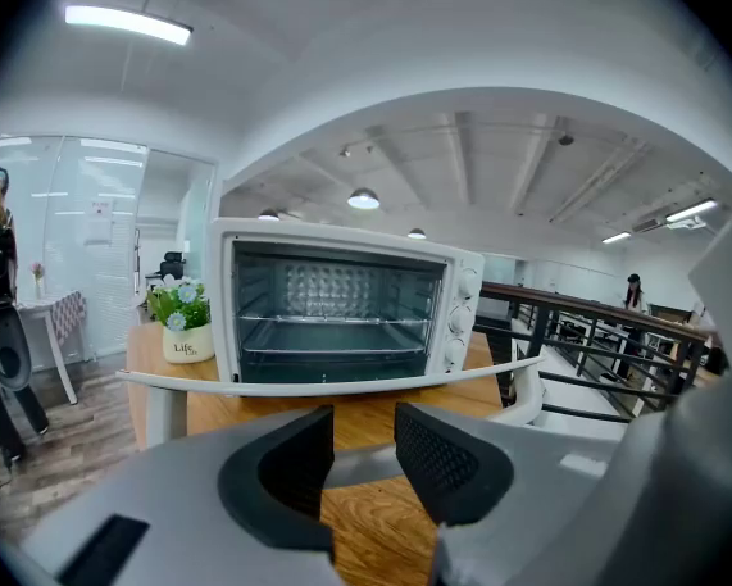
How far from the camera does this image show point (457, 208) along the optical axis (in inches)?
198.31

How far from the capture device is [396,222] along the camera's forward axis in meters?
5.988

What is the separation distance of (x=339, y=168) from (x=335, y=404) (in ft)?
15.551

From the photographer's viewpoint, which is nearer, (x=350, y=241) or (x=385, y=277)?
(x=350, y=241)

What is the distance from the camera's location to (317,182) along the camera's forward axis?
4502 mm

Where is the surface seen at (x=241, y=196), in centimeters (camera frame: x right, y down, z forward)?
(-325.9, -256.2, 436.3)

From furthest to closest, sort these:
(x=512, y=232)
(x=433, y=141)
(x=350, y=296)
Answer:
(x=512, y=232)
(x=433, y=141)
(x=350, y=296)

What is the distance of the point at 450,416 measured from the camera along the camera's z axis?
7.8cm

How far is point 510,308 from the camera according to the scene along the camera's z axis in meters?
5.228

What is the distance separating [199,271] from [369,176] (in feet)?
12.923

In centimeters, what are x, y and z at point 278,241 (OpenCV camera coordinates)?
(-10.7, -6.4, 22.6)

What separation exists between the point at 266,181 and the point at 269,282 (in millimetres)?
5290

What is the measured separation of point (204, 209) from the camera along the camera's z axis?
7.225 ft

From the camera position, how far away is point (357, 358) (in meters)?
0.312

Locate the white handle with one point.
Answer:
[333, 390]

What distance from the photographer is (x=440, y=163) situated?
3480 millimetres

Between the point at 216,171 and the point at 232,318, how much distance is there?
3.249m

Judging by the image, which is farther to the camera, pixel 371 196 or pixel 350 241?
pixel 371 196
